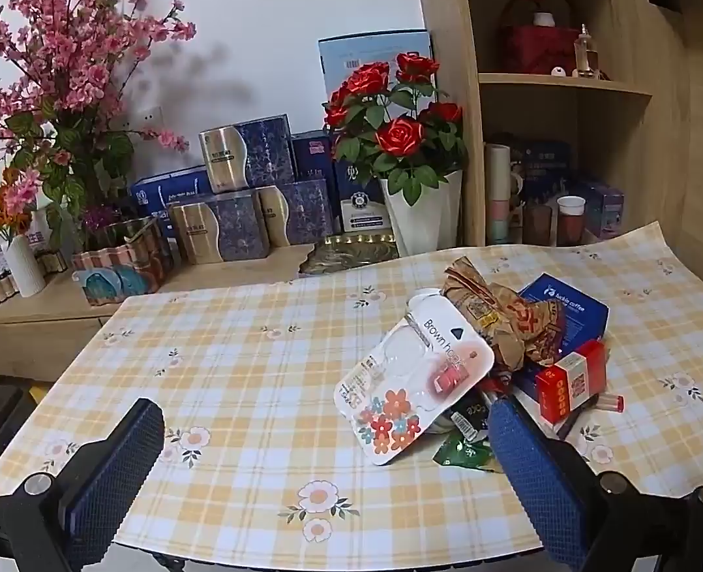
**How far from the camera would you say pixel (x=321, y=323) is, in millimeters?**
roughly 625 millimeters

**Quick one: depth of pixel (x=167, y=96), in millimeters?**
roughly 965 millimeters

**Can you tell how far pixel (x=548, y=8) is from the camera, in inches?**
roughly 29.0 inches

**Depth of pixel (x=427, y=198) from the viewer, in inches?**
roughly 28.9 inches

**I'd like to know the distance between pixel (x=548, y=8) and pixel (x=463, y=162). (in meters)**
roughly 0.535 meters

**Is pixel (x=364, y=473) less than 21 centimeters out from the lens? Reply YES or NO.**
NO

